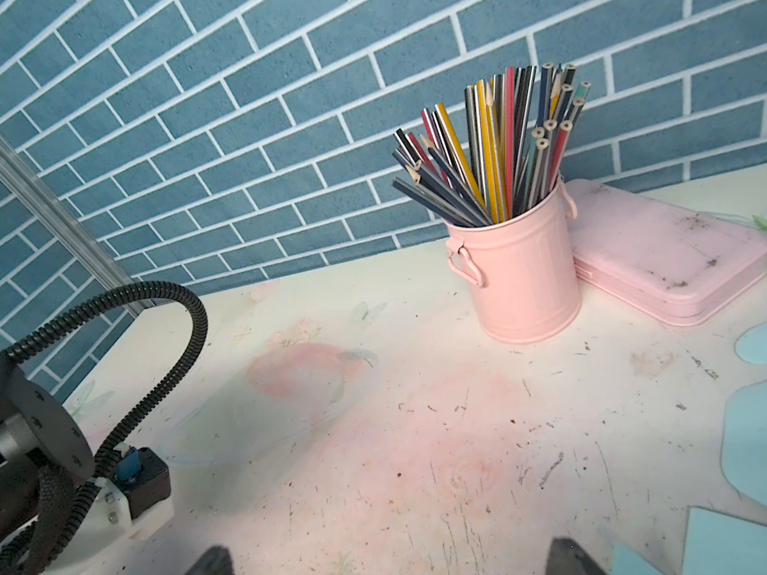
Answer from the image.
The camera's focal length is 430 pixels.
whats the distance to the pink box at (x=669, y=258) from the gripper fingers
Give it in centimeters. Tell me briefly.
My estimate: 33.8 centimeters.
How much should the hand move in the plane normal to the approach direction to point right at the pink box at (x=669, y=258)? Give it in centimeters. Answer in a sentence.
The gripper should go 22.3 centimeters to the right and 2.4 centimeters down.
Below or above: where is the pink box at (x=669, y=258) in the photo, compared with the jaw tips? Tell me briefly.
The pink box at (x=669, y=258) appears above the jaw tips in the photo.
